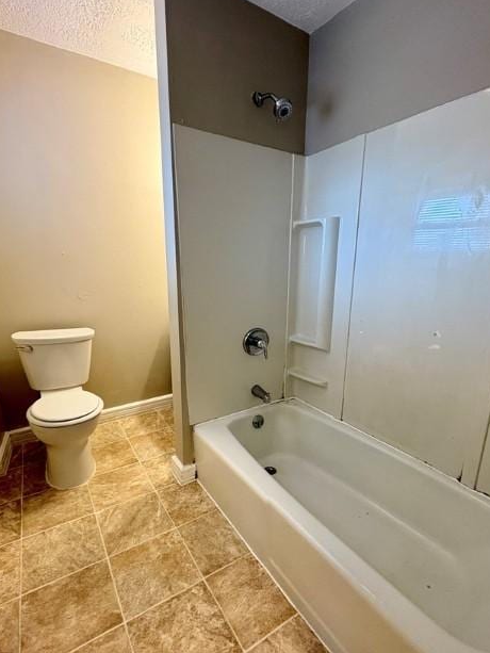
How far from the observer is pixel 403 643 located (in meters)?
0.72

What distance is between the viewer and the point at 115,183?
2.12 metres

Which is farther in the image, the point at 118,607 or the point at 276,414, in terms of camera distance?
the point at 276,414

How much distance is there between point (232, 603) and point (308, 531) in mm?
423

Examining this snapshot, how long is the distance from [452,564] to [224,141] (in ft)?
6.61

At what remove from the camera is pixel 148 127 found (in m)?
2.17

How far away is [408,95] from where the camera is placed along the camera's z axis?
1.31 m

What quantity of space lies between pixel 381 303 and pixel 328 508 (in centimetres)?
102

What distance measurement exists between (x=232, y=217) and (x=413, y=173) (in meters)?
0.80

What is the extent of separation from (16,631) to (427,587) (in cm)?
143

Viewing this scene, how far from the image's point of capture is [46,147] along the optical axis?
190cm

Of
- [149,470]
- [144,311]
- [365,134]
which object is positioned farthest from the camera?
[144,311]

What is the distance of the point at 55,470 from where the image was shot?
1.62 meters

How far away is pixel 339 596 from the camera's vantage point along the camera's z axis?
875 millimetres

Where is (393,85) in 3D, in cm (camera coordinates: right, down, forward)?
(61, -98, 136)

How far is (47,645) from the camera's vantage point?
3.12ft

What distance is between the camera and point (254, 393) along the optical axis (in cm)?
182

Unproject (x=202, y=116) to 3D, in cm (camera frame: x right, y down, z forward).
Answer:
(-18, -91, 144)

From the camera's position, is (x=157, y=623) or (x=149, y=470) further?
(x=149, y=470)

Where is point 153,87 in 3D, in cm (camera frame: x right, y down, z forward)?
(-59, -154, 217)

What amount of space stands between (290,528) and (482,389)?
34.1 inches

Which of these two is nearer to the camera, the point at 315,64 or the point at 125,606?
the point at 125,606

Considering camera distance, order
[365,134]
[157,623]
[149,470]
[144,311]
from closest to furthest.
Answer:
[157,623] → [365,134] → [149,470] → [144,311]
